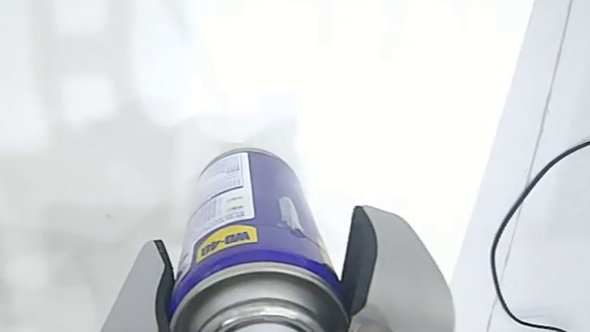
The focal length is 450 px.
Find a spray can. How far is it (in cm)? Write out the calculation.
Pixel: (257, 325)
Opposite edges: (171, 327), (336, 275)
Span in pixels = √((336 − 171)² + (327 − 275)²) = 173 px
Actual span ≈ 3.7 cm
Distance = focal length × actual span ÷ span in pixels = 450 × 3.7 ÷ 173 = 9.6 cm
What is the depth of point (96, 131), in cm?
17.3
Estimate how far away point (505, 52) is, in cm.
18.3
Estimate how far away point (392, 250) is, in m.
0.103
